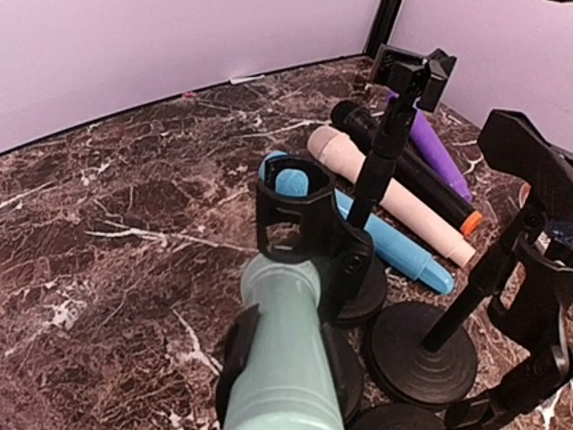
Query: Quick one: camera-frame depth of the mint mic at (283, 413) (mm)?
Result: 95 mm
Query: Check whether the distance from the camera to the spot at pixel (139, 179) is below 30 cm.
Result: no
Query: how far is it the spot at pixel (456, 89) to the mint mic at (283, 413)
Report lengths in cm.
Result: 85.8 cm
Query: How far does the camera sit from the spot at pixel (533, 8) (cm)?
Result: 65.5 cm
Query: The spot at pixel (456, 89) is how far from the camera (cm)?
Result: 83.1 cm
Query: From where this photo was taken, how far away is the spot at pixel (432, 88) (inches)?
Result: 10.4 in
